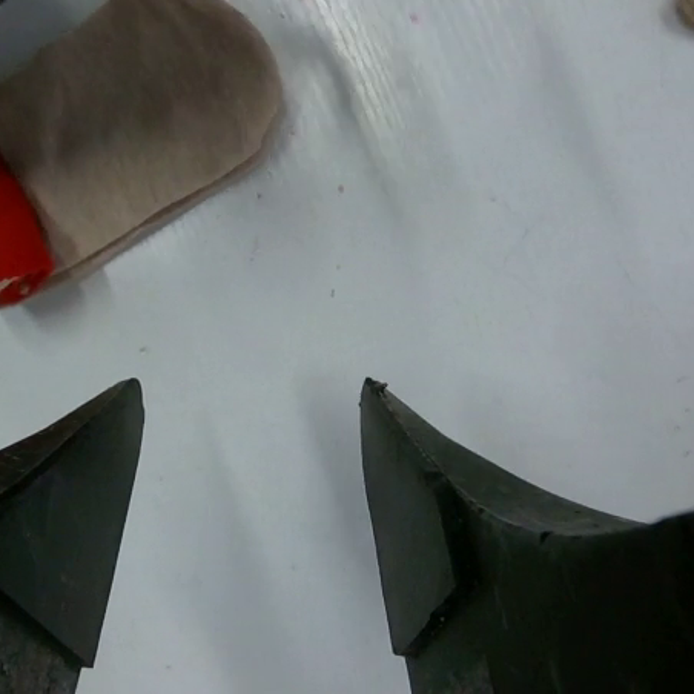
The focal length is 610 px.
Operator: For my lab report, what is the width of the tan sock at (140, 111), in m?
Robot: I'd estimate 0.108 metres.
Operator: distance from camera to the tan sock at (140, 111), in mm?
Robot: It's about 234 millimetres away.
